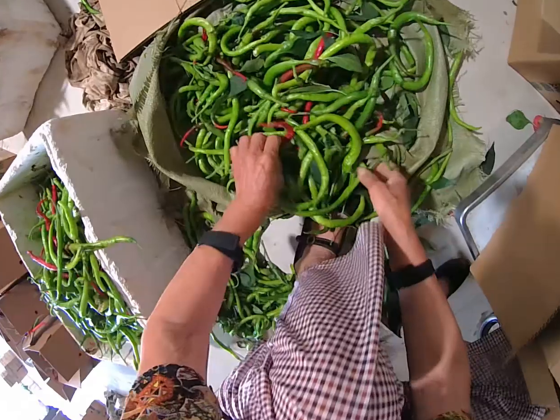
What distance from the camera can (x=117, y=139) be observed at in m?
0.49

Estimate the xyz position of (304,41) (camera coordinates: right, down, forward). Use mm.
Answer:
(46, -274, 393)

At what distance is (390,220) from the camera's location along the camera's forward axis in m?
0.34

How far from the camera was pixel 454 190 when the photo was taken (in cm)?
48.4

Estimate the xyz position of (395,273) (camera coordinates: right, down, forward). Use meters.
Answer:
(0.161, 0.087, 0.354)

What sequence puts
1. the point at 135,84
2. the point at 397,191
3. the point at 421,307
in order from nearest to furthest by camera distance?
the point at 421,307 < the point at 397,191 < the point at 135,84

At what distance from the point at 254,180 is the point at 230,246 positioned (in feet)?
0.34

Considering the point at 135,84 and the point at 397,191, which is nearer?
the point at 397,191

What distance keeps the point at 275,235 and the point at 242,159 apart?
0.807 ft

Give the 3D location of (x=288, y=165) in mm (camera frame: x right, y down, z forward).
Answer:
(15, -76, 467)

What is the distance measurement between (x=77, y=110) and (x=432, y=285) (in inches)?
33.31

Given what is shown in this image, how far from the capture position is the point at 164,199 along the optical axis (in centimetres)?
59.0

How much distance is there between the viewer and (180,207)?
62.7 cm

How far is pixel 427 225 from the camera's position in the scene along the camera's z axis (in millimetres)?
543

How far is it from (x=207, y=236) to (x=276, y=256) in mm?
278

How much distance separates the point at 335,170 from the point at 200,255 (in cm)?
26.7

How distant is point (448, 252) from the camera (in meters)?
0.55

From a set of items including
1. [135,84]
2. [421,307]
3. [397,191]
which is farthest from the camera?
[135,84]

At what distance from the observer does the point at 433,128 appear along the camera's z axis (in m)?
0.41

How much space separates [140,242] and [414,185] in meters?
0.56

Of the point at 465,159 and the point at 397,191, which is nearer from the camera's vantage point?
the point at 397,191

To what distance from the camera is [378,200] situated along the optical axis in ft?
1.19

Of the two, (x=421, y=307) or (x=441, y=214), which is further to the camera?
(x=441, y=214)
